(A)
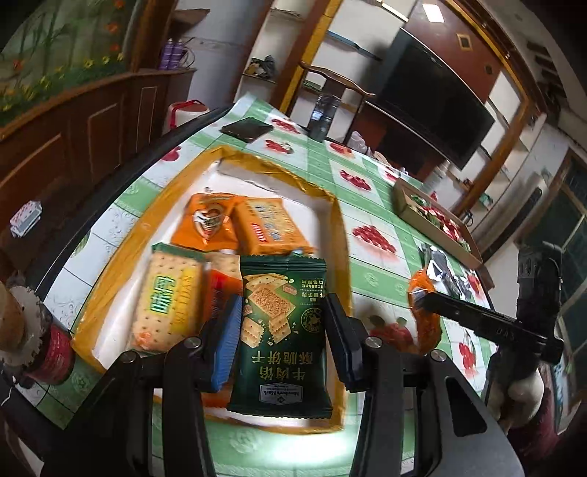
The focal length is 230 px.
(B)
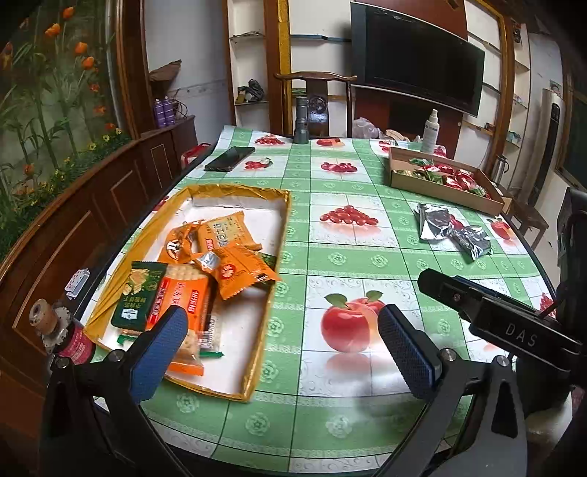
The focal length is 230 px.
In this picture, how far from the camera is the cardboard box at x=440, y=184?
417 mm
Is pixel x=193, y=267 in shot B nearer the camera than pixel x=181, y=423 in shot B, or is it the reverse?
pixel x=181, y=423 in shot B
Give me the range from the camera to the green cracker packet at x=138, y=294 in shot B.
212 mm
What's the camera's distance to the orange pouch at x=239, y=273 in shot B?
193 mm
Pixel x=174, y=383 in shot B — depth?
168 mm
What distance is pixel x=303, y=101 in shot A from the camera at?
1409 mm
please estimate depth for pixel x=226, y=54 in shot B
1088 mm
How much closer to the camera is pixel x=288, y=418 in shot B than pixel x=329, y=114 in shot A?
431 mm
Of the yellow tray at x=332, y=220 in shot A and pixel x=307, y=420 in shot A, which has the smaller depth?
pixel x=307, y=420 in shot A
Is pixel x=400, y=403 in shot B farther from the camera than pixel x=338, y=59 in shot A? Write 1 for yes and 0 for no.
0
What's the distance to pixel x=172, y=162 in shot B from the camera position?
1405 mm
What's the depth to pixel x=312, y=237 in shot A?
294 mm
